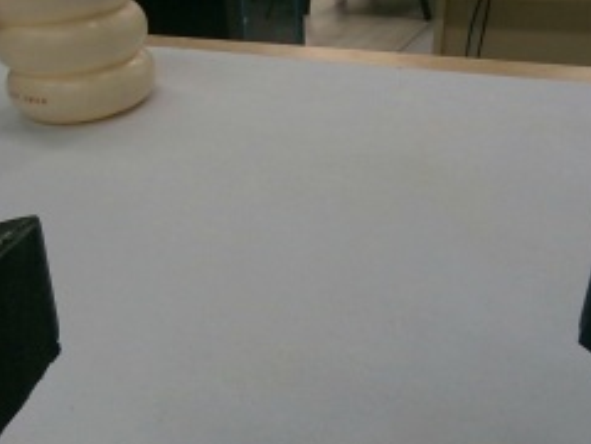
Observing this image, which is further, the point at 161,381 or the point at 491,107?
the point at 491,107

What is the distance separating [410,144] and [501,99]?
9.0 centimetres

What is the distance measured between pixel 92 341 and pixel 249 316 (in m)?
0.058

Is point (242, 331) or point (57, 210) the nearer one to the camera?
point (242, 331)

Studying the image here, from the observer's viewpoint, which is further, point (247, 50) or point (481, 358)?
point (247, 50)

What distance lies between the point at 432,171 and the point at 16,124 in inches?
11.02

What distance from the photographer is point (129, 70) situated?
0.361 meters

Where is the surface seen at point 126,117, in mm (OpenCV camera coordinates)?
(-117, -72, 369)

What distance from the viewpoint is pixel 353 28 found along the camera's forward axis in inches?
130.37

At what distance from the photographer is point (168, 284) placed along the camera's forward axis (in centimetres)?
21.5

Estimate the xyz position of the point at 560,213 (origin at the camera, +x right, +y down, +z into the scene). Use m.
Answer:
(0.118, -0.004, 0.243)

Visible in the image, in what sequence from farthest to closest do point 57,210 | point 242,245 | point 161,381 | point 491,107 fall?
1. point 491,107
2. point 57,210
3. point 242,245
4. point 161,381

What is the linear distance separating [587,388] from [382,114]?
0.221 metres

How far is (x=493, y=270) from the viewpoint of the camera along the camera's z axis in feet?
0.695

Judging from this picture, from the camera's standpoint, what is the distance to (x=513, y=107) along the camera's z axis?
0.344 m

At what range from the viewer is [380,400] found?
0.537 feet

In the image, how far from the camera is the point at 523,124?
12.69 inches

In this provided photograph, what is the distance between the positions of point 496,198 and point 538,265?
0.166 feet

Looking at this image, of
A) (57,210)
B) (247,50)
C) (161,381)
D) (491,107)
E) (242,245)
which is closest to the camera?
(161,381)

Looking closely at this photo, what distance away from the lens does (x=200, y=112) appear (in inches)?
14.44

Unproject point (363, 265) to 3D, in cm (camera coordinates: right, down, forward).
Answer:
(2.8, 1.8, 21.9)

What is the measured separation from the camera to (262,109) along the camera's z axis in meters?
0.366

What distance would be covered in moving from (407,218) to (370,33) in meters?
3.200
